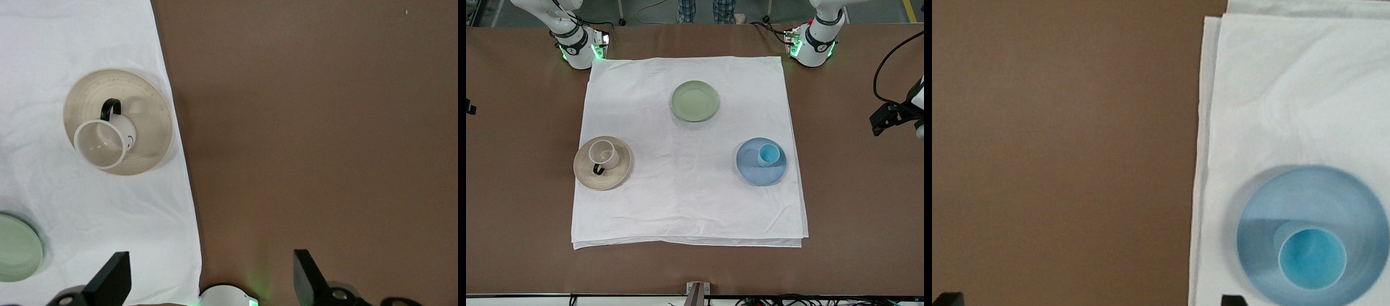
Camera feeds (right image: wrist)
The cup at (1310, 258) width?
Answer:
3.3 inches
